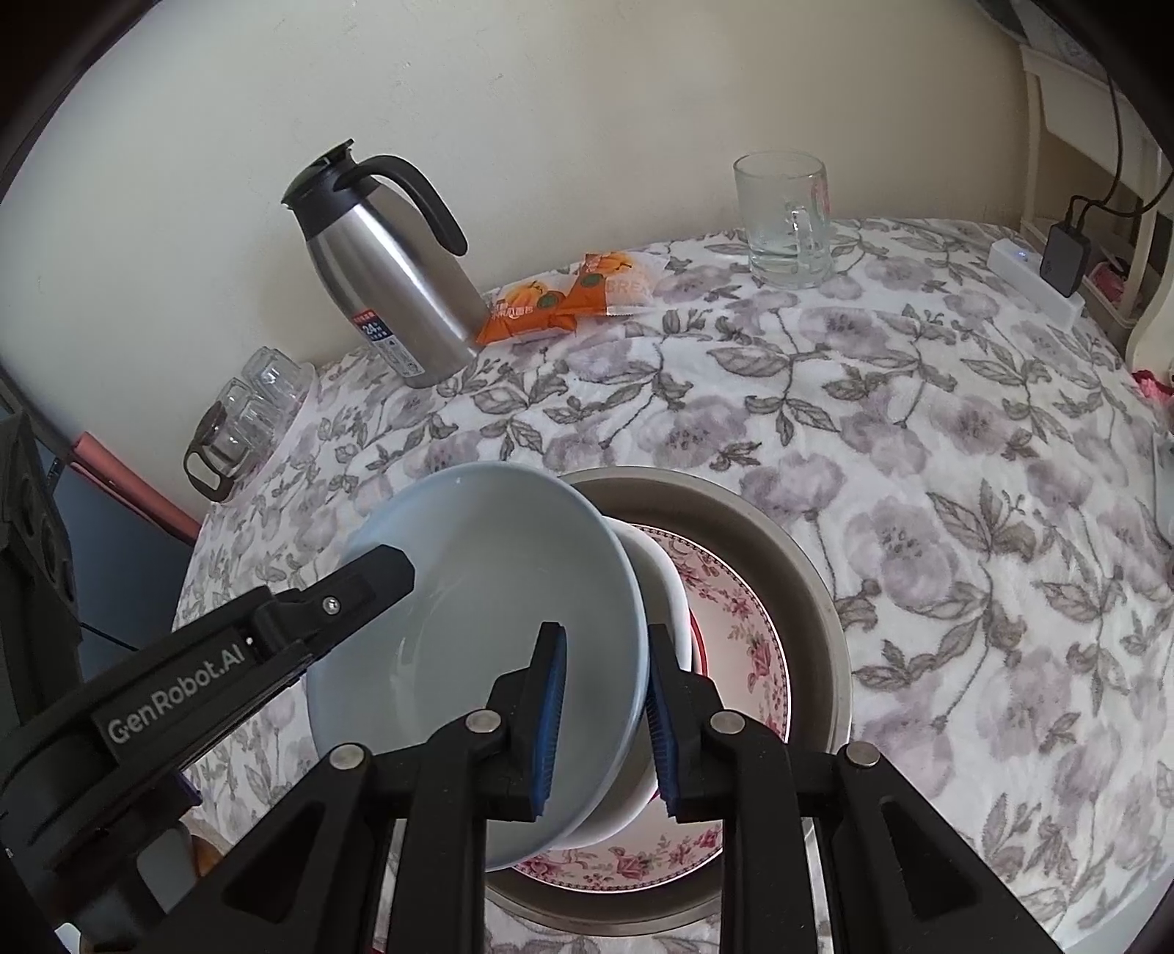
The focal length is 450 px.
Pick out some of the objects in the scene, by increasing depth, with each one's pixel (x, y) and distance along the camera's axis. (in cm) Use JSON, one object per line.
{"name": "white bowl", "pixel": [497, 551], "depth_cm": 14.0}
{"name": "white bowl", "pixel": [663, 594], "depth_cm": 14.1}
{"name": "metal basin", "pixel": [801, 609], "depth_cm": 17.8}
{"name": "floral plate", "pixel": [739, 646], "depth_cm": 19.6}
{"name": "clear glass mug", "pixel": [783, 196], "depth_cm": 26.6}
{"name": "orange snack package", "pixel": [611, 283], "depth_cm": 36.5}
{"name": "small drinking glass", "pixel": [285, 383], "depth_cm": 53.6}

